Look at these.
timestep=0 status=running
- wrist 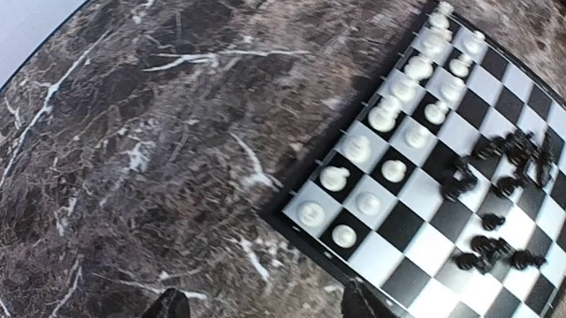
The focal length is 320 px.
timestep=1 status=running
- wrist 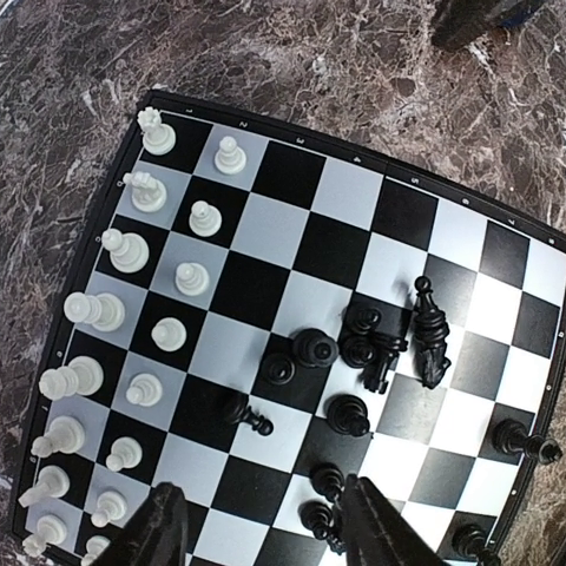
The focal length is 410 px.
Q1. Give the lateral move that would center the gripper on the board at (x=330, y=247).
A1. Right: 3.4 cm

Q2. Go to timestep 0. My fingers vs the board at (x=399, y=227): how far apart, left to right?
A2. Right: 10.6 cm

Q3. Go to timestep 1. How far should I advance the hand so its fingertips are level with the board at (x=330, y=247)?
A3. 12.5 cm

